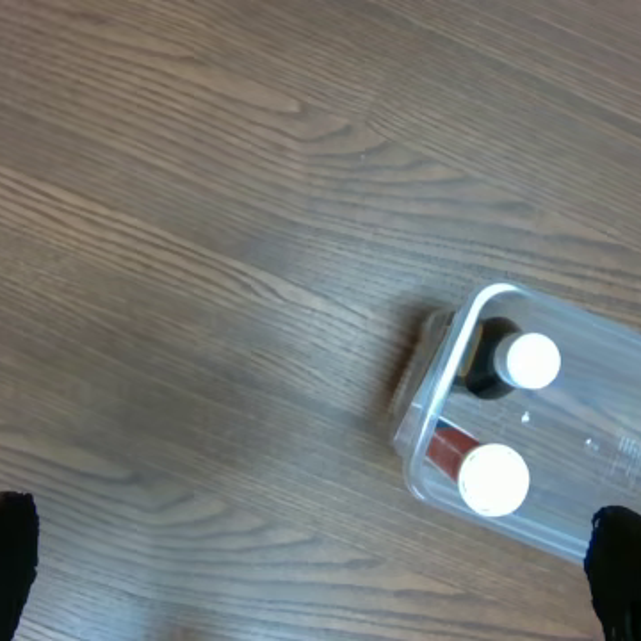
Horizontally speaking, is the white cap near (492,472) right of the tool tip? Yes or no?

Yes.

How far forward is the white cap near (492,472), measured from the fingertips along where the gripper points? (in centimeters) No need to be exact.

The white cap near (492,472): 14 cm.

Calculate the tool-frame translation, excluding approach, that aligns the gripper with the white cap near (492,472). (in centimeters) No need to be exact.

It's 9 cm right and 11 cm down in the gripper's frame.

